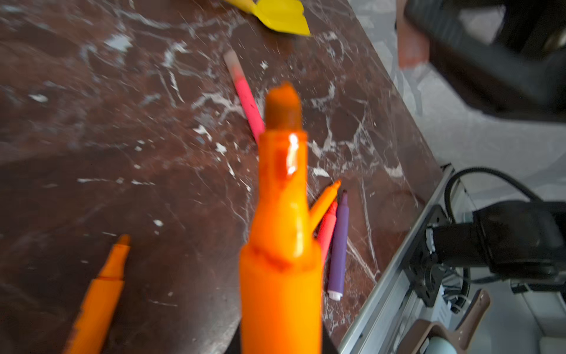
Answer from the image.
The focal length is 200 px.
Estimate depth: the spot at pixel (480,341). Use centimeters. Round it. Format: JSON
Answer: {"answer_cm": 34}
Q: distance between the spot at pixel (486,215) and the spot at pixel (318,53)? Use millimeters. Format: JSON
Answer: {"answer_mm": 347}
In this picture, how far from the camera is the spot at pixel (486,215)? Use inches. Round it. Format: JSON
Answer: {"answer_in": 10}
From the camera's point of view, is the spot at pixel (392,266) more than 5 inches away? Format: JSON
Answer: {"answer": true}
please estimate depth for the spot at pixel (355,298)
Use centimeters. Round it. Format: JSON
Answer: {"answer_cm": 23}
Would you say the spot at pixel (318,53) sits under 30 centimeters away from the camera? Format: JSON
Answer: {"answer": false}
